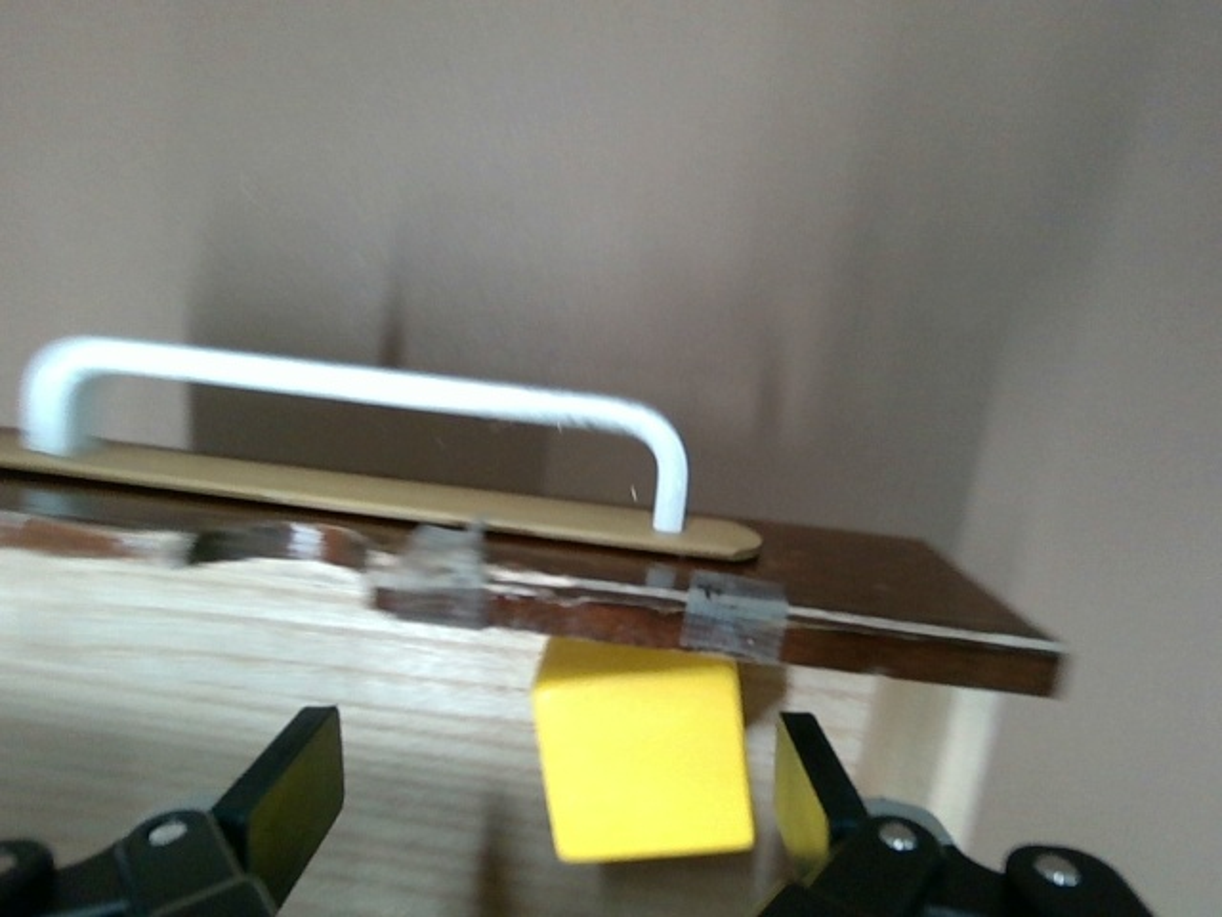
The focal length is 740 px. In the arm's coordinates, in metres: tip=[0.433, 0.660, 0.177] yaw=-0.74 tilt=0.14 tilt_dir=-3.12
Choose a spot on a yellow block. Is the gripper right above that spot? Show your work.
Yellow block: pixel (642, 753)
Where the gripper would land: (584, 668)
Error right in the picture ≈ 0.015 m
Error up in the picture ≈ -0.023 m
Picture right, in the arm's axes = (cos(yaw), sin(yaw)) = (cos(-0.74), sin(-0.74)) = (0.738, -0.674)
Picture up, in the arm's axes = (-sin(yaw), cos(yaw)) = (0.674, 0.738)
Move = error right × picture right + error up × picture up = 0.015 × (0.738, -0.674) + (-0.023) × (0.674, 0.738) = (-0.004, -0.027) m
Goal = tip + move = (0.433, 0.660) + (-0.004, -0.027) = (0.429, 0.633) m
Distance to move = √((-0.004)² + (-0.027)²) = 0.027 m
Lined up (within 0.02 m)? 0.027 ≥ 0.02, so no
